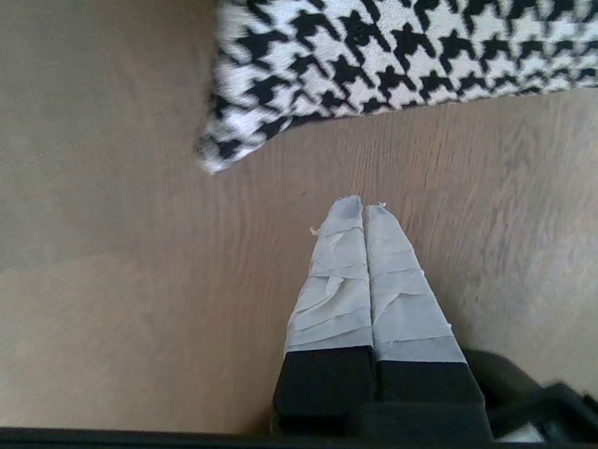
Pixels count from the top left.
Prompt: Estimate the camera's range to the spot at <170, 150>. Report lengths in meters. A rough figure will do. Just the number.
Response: 0.31

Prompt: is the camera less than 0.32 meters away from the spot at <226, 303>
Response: no

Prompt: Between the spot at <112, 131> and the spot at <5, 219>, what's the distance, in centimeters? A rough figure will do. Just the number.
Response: 9

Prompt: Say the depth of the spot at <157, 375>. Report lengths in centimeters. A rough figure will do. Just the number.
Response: 41

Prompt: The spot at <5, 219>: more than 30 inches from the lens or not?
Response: no

